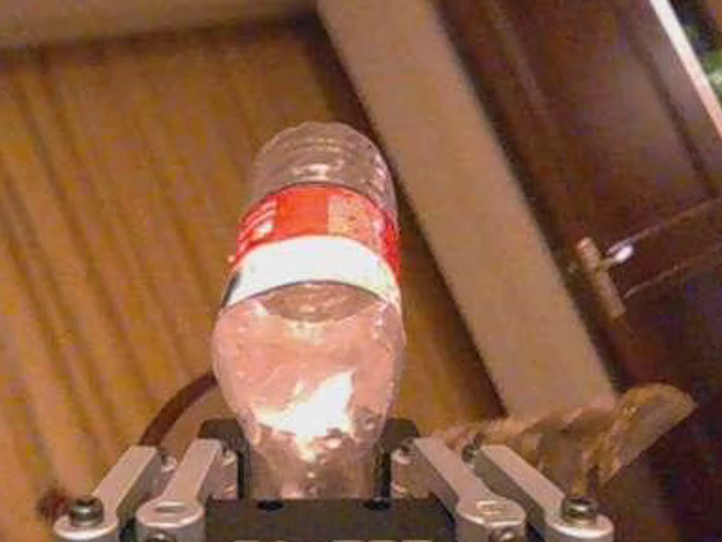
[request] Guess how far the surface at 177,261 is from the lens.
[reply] 241.0 cm
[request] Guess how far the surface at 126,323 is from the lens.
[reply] 223.1 cm
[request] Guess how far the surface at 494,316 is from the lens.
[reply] 247.8 cm
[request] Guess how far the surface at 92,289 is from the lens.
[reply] 219.5 cm
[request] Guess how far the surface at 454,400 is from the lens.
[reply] 289.1 cm
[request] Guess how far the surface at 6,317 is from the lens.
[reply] 200.6 cm
